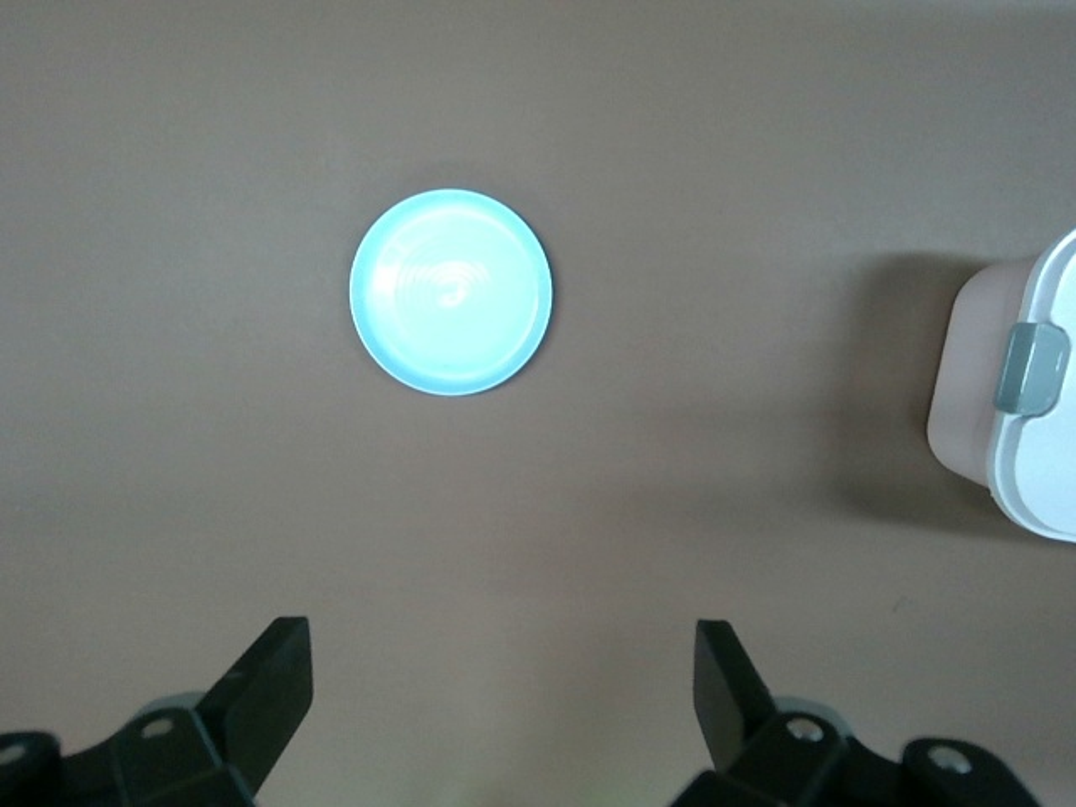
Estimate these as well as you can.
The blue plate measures 18.6 centimeters across.
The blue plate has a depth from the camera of 60.5 centimeters.
